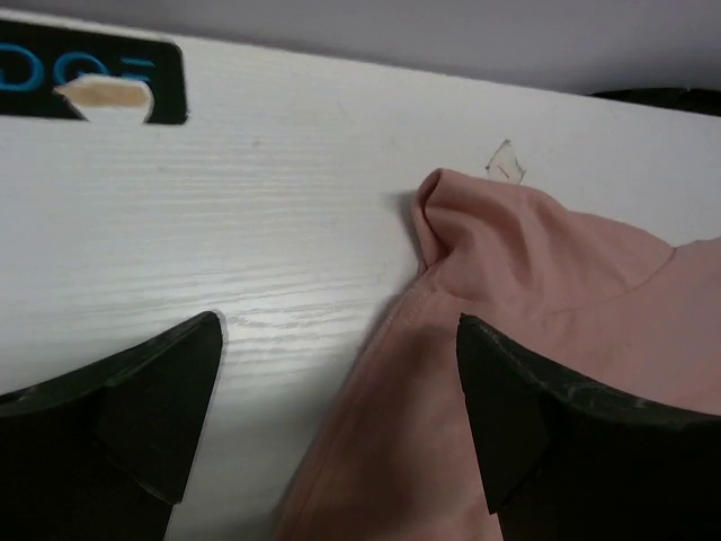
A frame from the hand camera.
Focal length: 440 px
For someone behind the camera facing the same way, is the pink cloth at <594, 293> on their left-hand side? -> No.
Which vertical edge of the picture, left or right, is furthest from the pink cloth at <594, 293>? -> Left.
